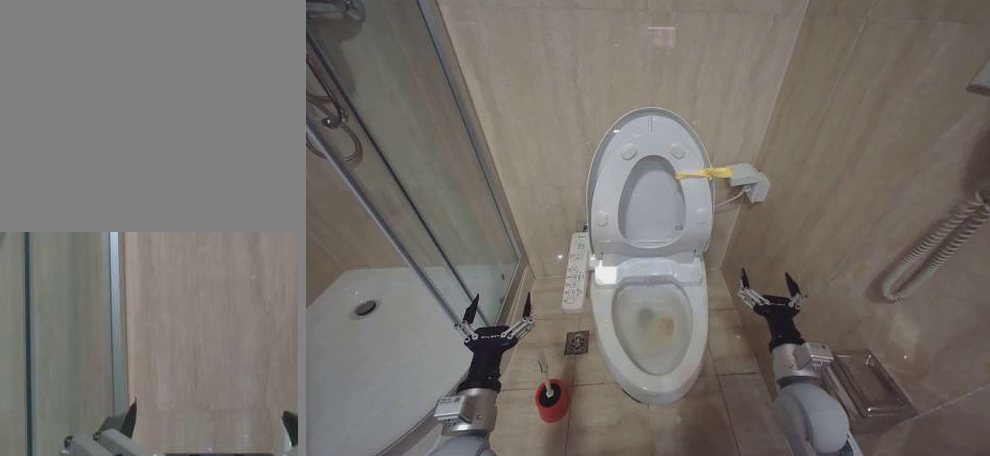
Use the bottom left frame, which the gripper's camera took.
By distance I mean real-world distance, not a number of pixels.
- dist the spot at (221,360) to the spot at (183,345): 10 centimetres
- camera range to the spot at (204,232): 79 centimetres
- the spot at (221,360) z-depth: 76 centimetres
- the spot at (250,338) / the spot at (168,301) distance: 22 centimetres
